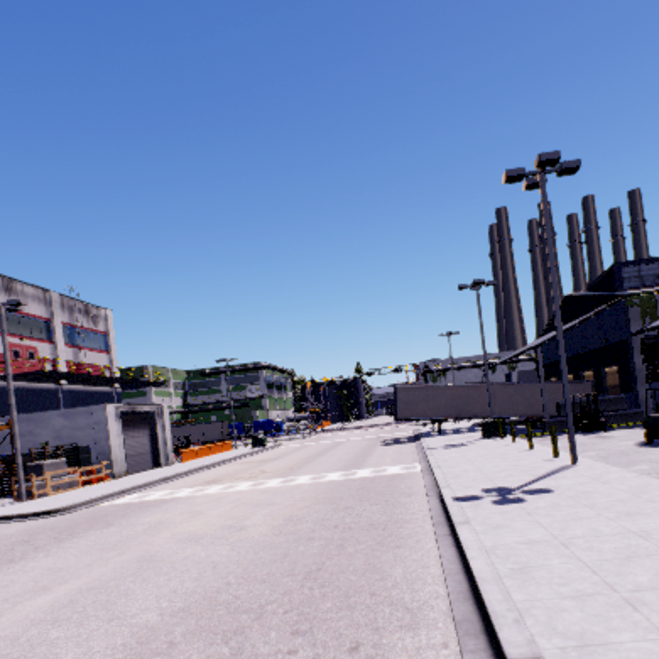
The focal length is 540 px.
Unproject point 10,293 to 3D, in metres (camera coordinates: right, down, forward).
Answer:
(-22.60, -2.08, 41.68)

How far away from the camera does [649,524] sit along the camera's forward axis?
8589mm

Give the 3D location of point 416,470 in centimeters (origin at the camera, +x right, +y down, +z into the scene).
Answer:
(380, 620, 2240)

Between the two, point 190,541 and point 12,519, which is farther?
point 12,519

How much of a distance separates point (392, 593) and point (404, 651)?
197 centimetres

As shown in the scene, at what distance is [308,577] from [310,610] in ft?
5.57

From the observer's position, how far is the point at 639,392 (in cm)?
3192

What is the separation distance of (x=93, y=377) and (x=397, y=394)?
78.4ft

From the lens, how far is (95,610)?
347 inches

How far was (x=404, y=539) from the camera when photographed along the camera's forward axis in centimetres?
1080

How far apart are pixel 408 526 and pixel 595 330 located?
32.9 meters

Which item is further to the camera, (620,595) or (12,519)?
(12,519)

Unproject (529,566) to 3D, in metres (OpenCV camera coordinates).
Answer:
(2.93, 3.49, 7.25)

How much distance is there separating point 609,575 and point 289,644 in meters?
4.27

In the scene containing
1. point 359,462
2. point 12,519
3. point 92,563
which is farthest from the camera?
point 359,462

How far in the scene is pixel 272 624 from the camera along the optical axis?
7087 mm

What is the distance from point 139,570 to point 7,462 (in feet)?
94.5

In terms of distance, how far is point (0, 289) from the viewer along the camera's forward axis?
40737mm

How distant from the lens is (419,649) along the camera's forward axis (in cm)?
568

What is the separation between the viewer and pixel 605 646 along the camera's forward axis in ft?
15.2

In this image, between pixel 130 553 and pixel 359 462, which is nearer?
pixel 130 553

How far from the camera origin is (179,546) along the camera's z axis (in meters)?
13.1

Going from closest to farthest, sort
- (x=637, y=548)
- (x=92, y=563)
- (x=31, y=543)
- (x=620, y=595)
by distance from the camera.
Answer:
(x=620, y=595)
(x=637, y=548)
(x=92, y=563)
(x=31, y=543)
